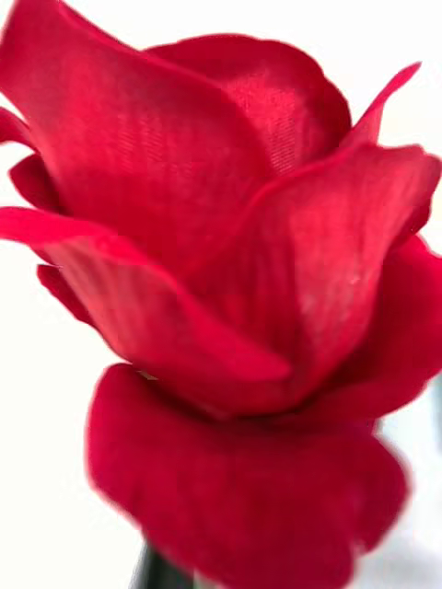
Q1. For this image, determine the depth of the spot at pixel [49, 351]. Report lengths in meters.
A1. 0.106 meters.

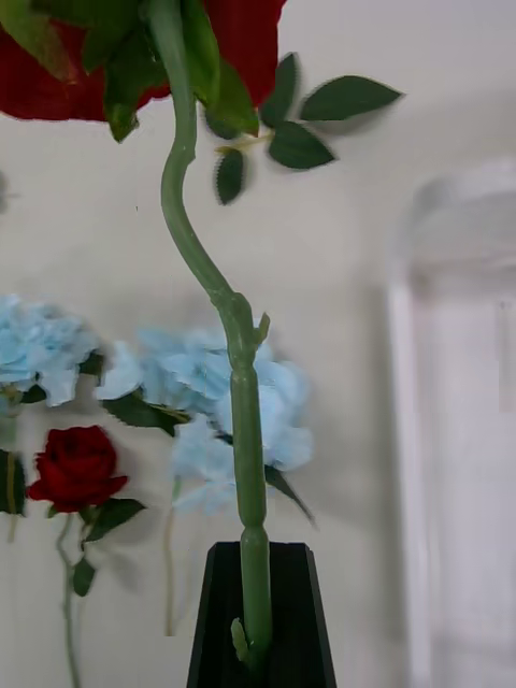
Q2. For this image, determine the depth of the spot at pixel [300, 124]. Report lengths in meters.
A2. 0.333 meters.

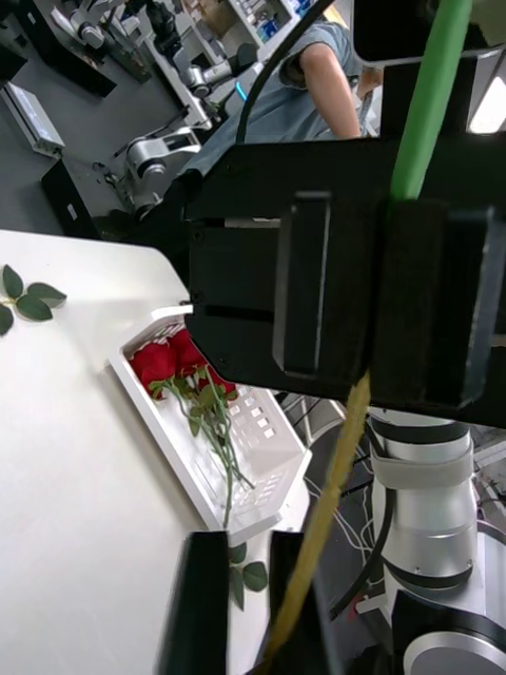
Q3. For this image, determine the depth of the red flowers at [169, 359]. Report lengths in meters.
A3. 0.661 meters.

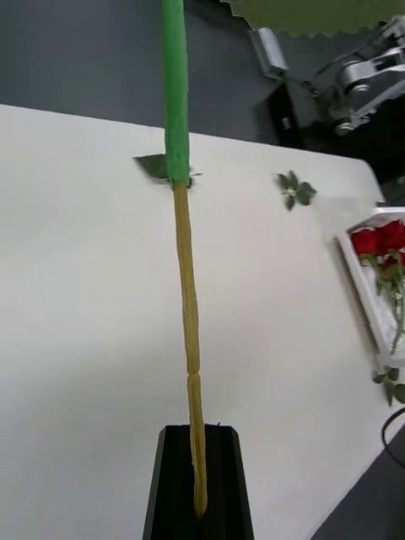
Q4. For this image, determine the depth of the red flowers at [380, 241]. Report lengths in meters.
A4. 0.808 meters.

